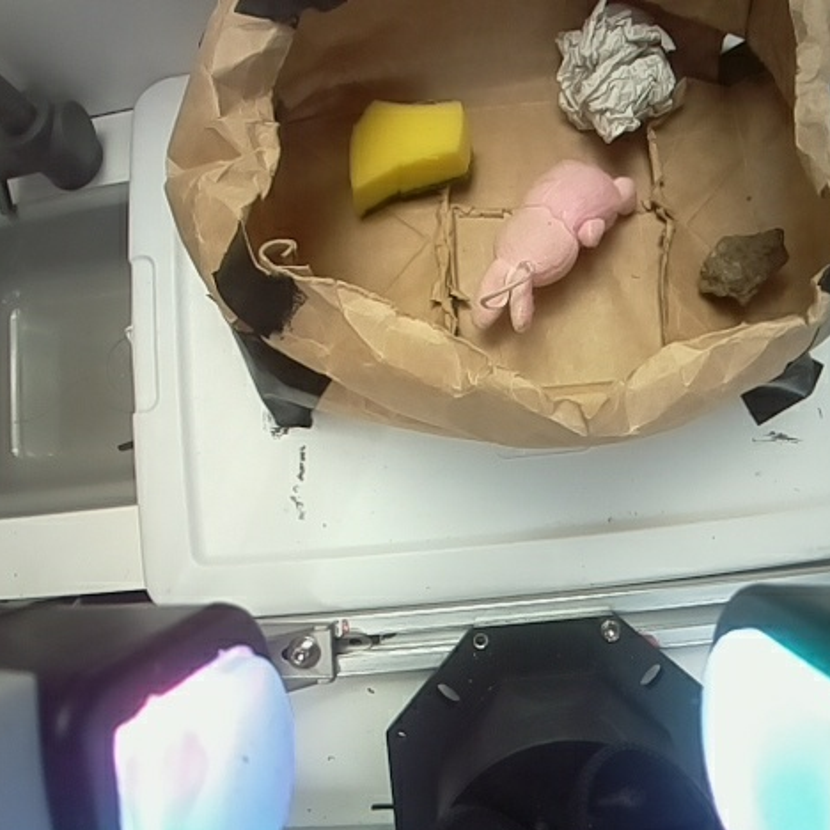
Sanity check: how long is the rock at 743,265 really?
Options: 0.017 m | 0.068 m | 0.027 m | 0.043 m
0.043 m
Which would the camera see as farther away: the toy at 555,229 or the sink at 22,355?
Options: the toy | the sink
the sink
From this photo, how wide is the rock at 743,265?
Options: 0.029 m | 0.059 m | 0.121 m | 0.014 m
0.029 m
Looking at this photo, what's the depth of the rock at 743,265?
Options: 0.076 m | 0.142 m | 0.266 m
0.266 m
